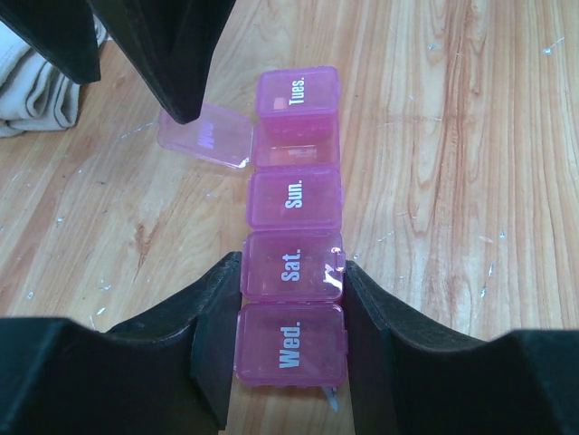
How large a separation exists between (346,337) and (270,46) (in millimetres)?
174

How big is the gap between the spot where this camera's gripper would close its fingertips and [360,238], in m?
0.033

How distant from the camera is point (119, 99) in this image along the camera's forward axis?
0.697 ft

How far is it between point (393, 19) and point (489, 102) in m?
0.079

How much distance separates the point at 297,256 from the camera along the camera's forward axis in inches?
5.34

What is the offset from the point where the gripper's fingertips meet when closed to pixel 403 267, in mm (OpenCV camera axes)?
(47, 2, 2)

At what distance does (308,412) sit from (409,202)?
99 millimetres

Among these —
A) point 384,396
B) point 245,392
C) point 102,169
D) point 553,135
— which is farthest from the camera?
point 102,169

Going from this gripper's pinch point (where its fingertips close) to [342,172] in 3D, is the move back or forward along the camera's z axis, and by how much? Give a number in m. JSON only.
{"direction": "forward", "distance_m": 0.024}

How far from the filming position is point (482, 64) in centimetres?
18.7

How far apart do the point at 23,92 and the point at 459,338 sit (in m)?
0.234

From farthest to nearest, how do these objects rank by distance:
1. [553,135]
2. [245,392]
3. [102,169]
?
1. [102,169]
2. [553,135]
3. [245,392]

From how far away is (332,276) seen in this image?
0.131 meters

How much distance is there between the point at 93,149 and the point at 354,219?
0.152 m

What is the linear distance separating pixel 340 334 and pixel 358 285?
0.023 meters

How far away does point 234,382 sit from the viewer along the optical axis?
0.467ft

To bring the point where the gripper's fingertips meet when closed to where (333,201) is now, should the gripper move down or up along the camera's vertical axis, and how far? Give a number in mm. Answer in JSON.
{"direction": "up", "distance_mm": 26}

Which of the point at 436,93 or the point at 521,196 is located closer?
the point at 521,196

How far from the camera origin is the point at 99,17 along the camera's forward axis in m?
0.093

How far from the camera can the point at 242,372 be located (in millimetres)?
123

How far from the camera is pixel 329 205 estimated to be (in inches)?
5.57

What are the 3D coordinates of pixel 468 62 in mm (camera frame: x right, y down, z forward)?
(94, -86, 189)

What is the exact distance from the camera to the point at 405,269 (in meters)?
0.151

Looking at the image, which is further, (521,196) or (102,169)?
(102,169)

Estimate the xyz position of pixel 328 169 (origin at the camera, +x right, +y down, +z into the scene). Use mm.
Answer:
(14, -22, 149)

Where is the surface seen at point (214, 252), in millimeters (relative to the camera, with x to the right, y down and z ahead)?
(-38, 15, 166)

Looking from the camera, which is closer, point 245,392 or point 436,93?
point 245,392
